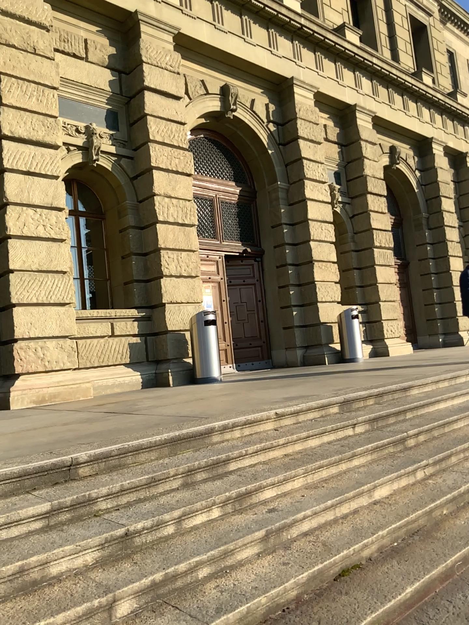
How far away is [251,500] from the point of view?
3.12 metres

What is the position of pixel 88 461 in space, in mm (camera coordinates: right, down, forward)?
(-890, 954, 3166)

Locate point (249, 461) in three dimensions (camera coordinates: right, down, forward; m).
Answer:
(0.11, 1.08, 3.59)

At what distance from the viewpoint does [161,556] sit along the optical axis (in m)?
2.52

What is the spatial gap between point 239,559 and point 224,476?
30.1 inches

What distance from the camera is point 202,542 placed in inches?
105

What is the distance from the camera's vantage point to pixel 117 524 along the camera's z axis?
2.66 m

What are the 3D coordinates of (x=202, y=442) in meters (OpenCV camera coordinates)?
(-0.22, 0.99, 3.74)

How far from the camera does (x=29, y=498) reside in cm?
274

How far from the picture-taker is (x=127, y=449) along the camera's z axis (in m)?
3.44

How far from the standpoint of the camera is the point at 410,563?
2758 mm

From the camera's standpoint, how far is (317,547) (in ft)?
9.28

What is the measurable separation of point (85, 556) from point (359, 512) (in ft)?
5.51

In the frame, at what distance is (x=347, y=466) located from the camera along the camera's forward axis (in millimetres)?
3783
